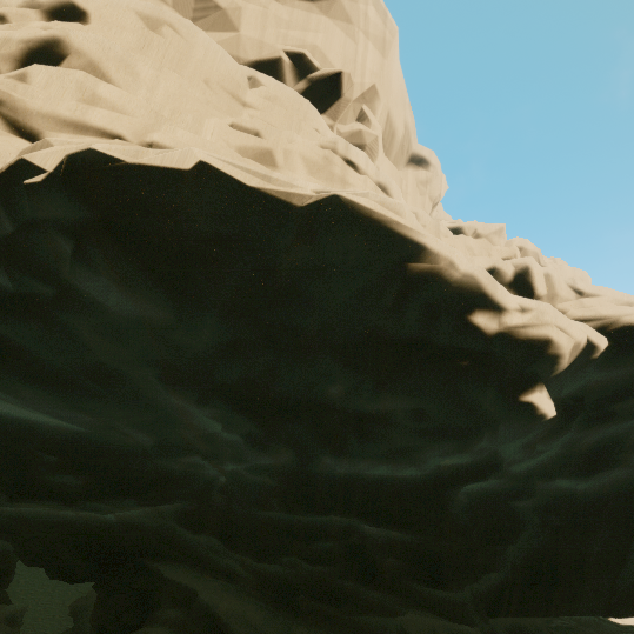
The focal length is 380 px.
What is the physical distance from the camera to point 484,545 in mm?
9239

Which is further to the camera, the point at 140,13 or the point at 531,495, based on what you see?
the point at 531,495

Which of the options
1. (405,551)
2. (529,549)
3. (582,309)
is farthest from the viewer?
(529,549)

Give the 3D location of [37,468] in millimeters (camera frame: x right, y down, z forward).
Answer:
(-6765, 3663, 8839)

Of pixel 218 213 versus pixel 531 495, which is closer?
pixel 218 213

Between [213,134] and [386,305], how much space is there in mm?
5109

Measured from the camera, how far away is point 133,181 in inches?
184

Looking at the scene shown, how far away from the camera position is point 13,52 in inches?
246

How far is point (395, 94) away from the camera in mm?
23224

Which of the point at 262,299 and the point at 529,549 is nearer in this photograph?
the point at 262,299

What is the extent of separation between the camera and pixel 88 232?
4772 mm

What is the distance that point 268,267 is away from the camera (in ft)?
18.3

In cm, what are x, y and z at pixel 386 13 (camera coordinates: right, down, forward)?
(379, -1669, 2113)

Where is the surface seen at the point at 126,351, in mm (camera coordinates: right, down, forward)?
(-3295, 590, 6398)

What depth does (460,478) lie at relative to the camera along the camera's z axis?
8444 mm

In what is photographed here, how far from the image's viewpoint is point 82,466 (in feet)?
28.2

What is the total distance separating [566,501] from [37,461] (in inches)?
552

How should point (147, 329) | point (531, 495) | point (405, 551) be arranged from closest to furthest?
point (147, 329), point (405, 551), point (531, 495)

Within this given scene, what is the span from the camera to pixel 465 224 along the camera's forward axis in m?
12.8

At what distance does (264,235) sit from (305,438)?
168 inches

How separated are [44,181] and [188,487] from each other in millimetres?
8566

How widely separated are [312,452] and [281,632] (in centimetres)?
584

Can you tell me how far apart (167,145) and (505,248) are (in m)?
11.1
